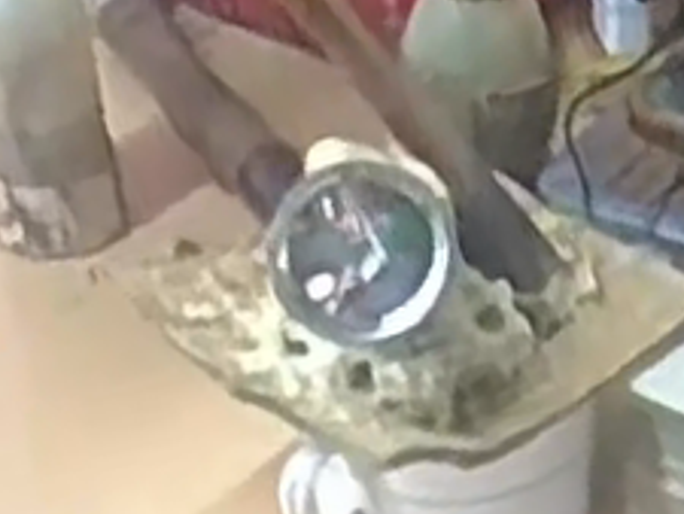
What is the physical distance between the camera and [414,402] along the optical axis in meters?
0.475

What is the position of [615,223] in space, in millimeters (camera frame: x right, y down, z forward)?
(83, -10, 564)

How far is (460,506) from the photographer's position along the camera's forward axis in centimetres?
52.1

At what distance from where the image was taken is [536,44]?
583 mm

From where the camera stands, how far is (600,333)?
513mm

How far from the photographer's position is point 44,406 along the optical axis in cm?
66.3

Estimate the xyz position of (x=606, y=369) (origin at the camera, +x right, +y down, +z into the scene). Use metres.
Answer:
(0.071, 0.031, 0.502)

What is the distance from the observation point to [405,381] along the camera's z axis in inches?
18.69

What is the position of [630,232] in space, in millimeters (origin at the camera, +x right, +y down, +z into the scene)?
(87, -7, 561)

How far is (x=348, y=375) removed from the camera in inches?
18.91

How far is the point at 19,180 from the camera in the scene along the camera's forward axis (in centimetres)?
65.7

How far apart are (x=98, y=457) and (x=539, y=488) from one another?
165 millimetres

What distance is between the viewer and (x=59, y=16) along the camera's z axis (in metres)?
0.628
